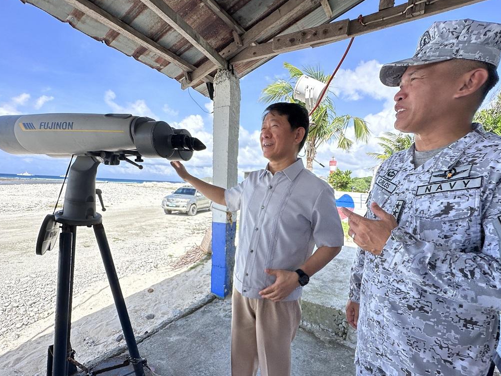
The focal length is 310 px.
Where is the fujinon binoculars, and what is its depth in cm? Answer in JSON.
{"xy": [91, 135], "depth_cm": 128.0}
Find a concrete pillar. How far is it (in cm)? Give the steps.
Location: (223, 179)
Edge pixels: (221, 296), (227, 71)
Span in pixels = √((227 − 221)² + (296 − 71)²) = 225 px
Physical span ≈ 217.5 cm
Depth = focal length × physical span / span in pixels = 310 × 217.5 / 225 = 299.7 cm
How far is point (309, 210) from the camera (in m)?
1.399
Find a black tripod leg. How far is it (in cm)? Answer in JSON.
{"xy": [120, 302], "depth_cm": 158.6}
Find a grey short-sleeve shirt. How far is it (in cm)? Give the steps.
Location: (281, 224)
Edge pixels: (242, 293), (310, 172)
Span in pixels = √((310 − 242)² + (293 − 172)²) = 139 px
Physical span ≈ 63.9 cm
Depth = focal length × physical span / span in pixels = 310 × 63.9 / 139 = 142.5 cm
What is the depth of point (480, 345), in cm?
91.8
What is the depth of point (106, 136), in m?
1.270
